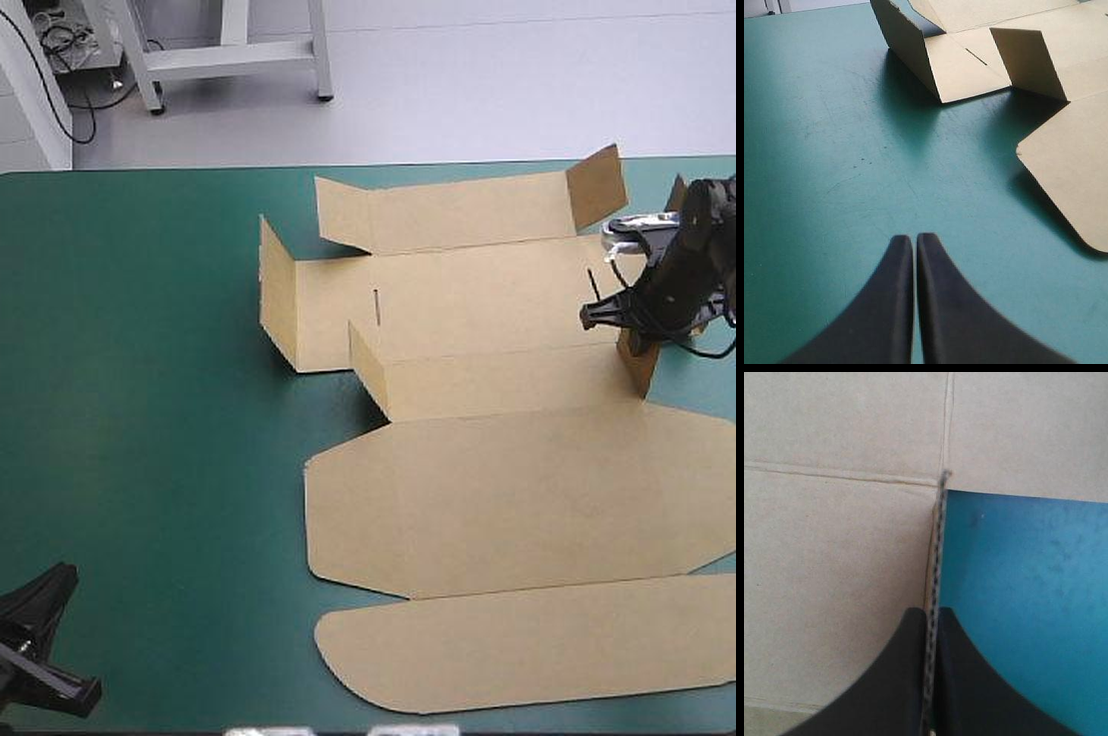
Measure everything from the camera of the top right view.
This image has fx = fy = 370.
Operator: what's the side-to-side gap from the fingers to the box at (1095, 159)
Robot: 19.8 centimetres right
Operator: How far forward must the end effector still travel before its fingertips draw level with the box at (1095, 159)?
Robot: About 27.4 centimetres
